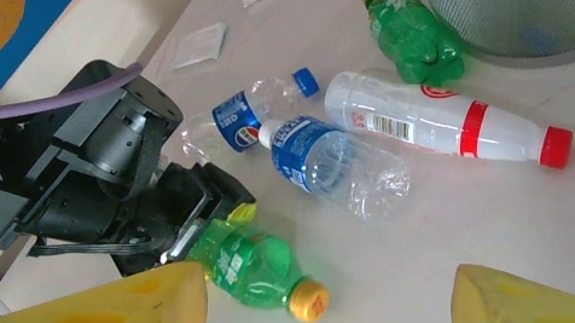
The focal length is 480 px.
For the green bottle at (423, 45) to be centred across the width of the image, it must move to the left.
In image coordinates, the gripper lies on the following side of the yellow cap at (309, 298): right.
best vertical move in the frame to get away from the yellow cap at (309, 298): up
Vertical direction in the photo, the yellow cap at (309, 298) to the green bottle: up.
